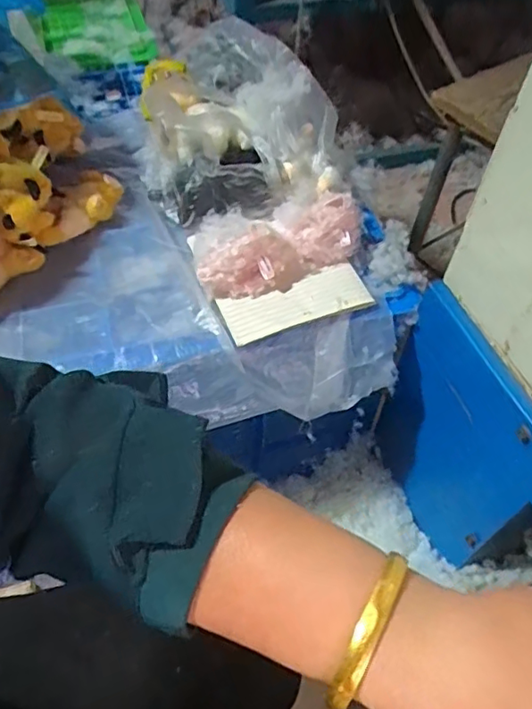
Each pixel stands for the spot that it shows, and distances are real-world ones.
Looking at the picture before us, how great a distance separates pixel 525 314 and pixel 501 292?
0.140ft

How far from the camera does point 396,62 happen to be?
1.48 metres

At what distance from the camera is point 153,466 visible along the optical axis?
0.783 feet

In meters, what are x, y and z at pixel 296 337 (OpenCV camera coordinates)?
(0.035, -0.019, 0.647)

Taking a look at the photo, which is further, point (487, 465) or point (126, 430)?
point (487, 465)

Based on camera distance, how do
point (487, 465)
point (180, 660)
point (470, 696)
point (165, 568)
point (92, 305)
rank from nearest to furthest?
point (470, 696)
point (165, 568)
point (180, 660)
point (92, 305)
point (487, 465)

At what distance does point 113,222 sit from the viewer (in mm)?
749

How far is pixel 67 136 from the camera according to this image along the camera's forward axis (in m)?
0.77

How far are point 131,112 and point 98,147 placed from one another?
0.322 ft

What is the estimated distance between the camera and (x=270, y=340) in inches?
25.10

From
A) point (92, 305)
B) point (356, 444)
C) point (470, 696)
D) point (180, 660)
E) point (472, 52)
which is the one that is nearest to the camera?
point (470, 696)

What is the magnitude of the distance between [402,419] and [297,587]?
0.65 metres

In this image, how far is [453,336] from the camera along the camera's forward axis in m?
0.72

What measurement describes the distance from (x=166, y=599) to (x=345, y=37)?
1.44 metres

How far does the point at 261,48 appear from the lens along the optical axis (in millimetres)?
779

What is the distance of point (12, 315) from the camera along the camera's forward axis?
2.141 ft

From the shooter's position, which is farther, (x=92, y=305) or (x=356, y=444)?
(x=356, y=444)

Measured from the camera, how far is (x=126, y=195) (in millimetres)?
794

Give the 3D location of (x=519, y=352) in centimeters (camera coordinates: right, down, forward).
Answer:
(24.7, -0.2, 55.1)

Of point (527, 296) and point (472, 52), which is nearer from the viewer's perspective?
point (527, 296)

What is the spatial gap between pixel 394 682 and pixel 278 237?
51.3 cm

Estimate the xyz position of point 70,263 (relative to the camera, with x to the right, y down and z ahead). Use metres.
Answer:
(-0.247, -0.115, 0.715)

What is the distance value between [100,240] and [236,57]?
0.35 metres
